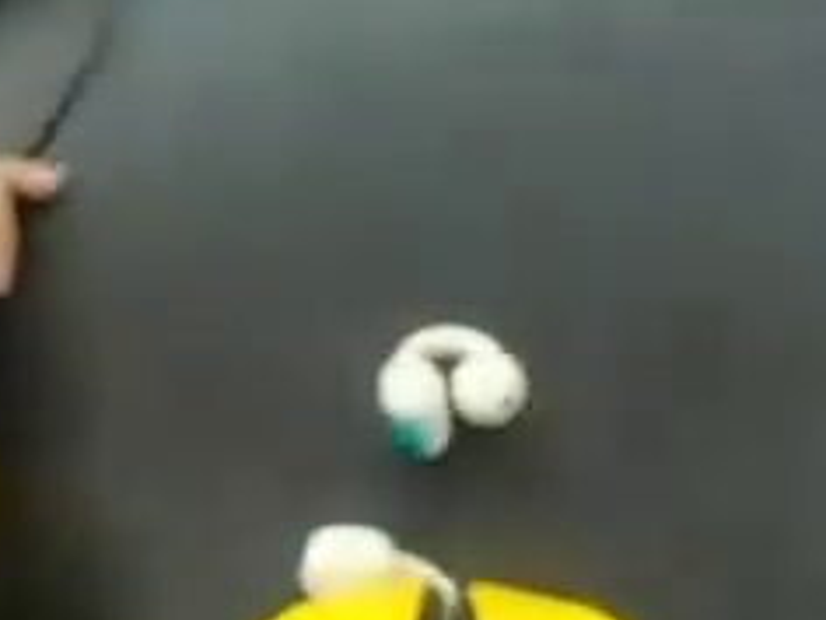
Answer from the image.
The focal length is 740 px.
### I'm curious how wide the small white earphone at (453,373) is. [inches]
1.0 in, roughly.

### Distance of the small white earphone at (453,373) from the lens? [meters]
Somewhere near 0.148 m.

